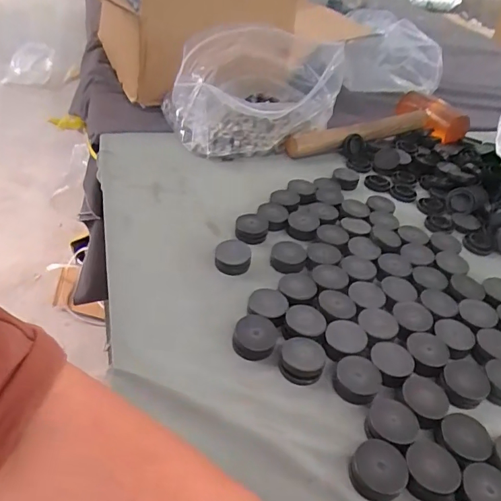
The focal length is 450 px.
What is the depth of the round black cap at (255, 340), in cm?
35.2
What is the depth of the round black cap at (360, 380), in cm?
33.5
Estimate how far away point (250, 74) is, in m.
0.55
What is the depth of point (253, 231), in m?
0.46
